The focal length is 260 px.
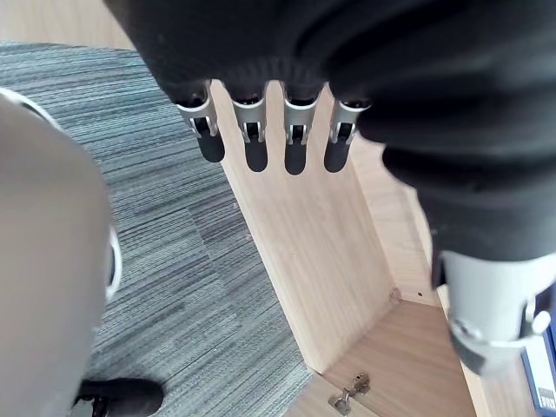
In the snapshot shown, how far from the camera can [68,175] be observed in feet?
0.529

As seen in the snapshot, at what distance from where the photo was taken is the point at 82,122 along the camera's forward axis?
1.657 ft

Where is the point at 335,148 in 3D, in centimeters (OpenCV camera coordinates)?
(2.7, -3.7, 14.2)

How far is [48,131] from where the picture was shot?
0.162 meters

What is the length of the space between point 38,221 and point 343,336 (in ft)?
2.382

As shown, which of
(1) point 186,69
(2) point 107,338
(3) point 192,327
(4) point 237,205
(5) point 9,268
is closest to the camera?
(1) point 186,69

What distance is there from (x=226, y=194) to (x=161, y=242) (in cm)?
18.4

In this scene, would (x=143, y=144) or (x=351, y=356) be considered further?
(x=351, y=356)

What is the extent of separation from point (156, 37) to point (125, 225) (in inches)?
22.21

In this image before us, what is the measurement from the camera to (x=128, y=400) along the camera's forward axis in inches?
19.69

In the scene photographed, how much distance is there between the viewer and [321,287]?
0.693 metres

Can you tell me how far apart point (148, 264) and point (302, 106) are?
0.535 meters

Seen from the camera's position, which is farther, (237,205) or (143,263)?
(237,205)

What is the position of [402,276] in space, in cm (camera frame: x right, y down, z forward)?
(35.3, 18.4, 79.1)

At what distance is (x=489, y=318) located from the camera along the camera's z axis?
0.205 ft

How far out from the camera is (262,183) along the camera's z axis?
0.624 m

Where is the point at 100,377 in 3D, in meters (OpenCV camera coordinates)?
(-0.352, 0.307, 0.494)

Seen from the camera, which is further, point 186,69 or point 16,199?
point 16,199

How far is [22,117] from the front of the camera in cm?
14.9

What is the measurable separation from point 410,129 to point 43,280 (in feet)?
0.589

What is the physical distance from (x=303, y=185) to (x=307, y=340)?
398mm

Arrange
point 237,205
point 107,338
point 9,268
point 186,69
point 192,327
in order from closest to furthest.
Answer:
1. point 186,69
2. point 9,268
3. point 107,338
4. point 192,327
5. point 237,205

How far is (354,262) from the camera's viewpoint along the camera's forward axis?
752 mm
